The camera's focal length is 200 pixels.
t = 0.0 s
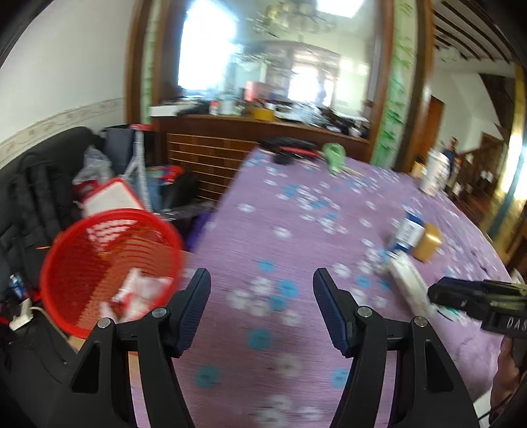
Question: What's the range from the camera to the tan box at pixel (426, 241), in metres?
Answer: 0.273 m.

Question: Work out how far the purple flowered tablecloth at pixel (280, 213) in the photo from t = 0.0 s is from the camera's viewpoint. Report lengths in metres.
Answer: 0.377 m.

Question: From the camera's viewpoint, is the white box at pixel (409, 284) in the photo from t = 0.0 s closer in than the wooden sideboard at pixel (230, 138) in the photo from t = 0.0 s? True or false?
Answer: True.

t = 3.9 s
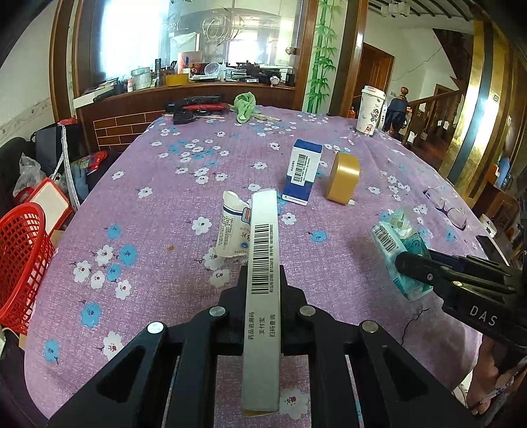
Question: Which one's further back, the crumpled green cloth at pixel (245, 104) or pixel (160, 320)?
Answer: The crumpled green cloth at pixel (245, 104).

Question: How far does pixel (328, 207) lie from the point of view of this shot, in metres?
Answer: 0.272 m.

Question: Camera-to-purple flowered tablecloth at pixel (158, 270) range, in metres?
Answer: 0.172 m.

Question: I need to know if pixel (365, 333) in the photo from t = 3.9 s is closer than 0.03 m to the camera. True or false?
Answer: False.

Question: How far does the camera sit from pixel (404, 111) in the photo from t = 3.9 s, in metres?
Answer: 1.981 m.

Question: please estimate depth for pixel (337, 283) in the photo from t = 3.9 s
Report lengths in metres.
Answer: 0.184 m.

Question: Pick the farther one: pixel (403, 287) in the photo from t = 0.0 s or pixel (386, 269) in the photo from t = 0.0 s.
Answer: Pixel (386, 269) in the photo from t = 0.0 s.

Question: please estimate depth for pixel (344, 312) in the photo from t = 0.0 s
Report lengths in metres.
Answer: 0.074 m.

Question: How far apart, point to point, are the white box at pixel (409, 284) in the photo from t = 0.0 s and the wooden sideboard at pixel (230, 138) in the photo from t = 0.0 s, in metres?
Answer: 0.944 m.

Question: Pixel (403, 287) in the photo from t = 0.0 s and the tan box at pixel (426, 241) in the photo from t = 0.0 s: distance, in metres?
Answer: 0.125 m.

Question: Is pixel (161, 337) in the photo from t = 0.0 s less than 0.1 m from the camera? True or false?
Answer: True.

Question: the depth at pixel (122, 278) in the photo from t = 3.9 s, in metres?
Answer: 0.157 m.

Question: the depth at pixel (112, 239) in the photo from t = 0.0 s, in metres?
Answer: 0.263 m.

